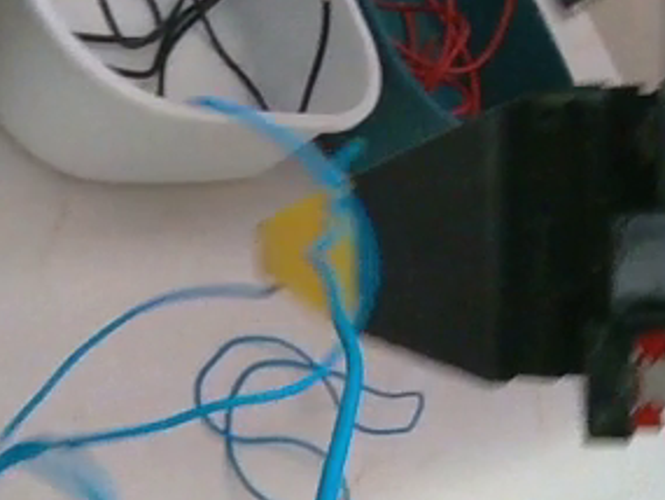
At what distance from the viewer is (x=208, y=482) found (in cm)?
31.4

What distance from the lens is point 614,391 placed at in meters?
0.170

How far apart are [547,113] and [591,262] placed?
0.031 meters

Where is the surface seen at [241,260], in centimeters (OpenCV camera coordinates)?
(-3.8, 0.5, 37.7)

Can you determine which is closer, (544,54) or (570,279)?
(570,279)

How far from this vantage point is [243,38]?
0.435 meters

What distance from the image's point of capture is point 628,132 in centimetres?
18.7

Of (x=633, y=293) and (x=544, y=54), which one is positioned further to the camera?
(x=544, y=54)

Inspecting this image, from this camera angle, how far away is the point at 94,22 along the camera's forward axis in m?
0.384

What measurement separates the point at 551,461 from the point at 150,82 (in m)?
0.264

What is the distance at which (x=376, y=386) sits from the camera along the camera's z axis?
0.397 metres

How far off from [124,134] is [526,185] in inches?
6.43

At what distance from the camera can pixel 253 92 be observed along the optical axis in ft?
1.408

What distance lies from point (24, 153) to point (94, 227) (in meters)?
0.036

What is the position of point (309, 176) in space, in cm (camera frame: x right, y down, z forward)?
(-1.1, -3.3, 43.4)

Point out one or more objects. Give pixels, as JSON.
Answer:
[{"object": "light blue cable", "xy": [334, 419]}]

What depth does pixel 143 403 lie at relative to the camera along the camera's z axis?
1.025 feet
